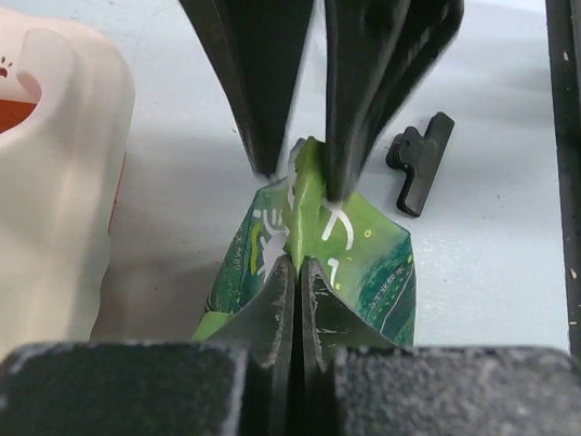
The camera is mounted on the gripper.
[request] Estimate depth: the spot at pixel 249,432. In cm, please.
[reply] ~4.4 centimeters.
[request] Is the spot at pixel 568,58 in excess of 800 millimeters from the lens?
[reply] Nope.
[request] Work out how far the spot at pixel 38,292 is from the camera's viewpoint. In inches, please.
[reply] ~8.4 inches.
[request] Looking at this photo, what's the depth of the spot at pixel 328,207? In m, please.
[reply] ~0.181 meters.
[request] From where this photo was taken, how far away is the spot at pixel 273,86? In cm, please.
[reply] ~15.3 centimeters.
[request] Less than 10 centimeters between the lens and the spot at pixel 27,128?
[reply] Nope.
